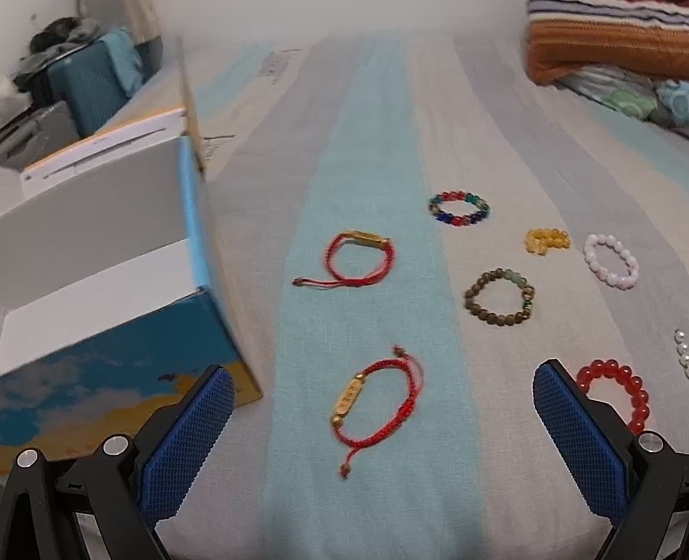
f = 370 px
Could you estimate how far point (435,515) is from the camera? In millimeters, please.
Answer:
192 millimeters
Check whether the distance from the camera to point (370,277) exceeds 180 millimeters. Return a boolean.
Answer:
true
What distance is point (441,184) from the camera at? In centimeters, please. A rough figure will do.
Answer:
43 centimeters
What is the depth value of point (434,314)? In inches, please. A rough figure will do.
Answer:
12 inches
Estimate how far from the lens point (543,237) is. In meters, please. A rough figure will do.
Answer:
0.34 meters
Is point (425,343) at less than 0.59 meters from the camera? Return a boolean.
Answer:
true
